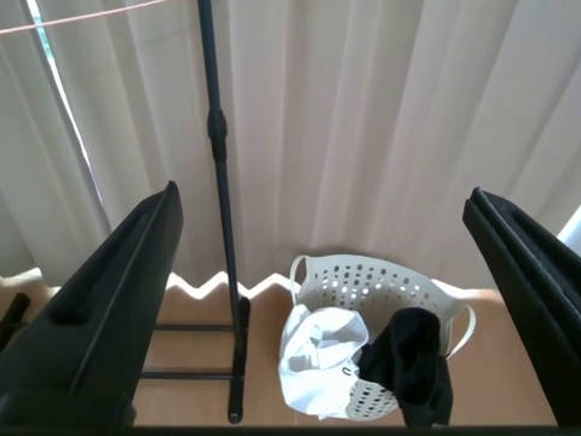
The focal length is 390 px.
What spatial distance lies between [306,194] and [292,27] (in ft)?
1.527

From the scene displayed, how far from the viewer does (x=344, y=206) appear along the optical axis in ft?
3.928

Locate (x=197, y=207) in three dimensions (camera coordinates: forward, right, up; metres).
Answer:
(1.194, -0.278, 0.032)

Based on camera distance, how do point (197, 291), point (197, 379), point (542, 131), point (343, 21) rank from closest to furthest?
1. point (343, 21)
2. point (542, 131)
3. point (197, 379)
4. point (197, 291)

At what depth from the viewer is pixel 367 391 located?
3.031 feet

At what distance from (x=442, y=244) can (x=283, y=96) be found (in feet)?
2.453

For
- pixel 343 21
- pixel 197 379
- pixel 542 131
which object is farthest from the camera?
pixel 197 379

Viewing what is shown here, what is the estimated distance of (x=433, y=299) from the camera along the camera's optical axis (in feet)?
3.656

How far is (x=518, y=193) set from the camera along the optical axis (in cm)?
115.5

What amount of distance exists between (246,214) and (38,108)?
584 mm

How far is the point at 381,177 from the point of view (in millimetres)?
1098

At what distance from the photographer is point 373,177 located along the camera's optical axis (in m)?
1.105

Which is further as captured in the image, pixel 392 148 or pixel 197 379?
pixel 197 379

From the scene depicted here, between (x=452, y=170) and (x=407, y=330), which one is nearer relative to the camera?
(x=407, y=330)

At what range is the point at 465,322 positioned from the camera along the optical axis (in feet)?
3.297

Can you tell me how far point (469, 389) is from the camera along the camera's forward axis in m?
1.214

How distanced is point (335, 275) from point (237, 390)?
44.6 centimetres

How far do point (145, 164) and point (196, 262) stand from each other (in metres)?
0.404

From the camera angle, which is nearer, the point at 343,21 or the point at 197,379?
the point at 343,21

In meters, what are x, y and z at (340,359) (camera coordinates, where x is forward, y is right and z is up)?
(0.883, 0.114, -0.318)

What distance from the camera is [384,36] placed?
83.4 cm

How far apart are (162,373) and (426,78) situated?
110.3cm

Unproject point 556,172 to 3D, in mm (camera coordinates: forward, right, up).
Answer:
(1098, 758, 130)
